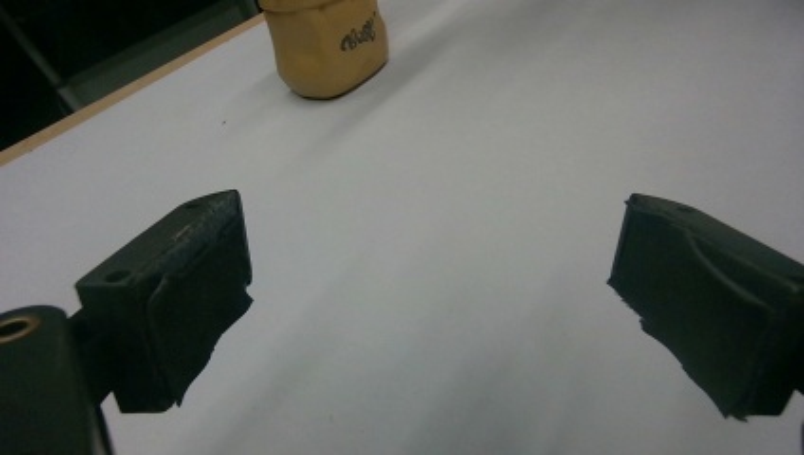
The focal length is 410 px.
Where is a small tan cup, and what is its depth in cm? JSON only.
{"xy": [327, 33], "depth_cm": 26.1}
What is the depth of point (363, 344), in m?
0.155
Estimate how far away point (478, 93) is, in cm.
26.4
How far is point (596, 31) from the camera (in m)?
0.294
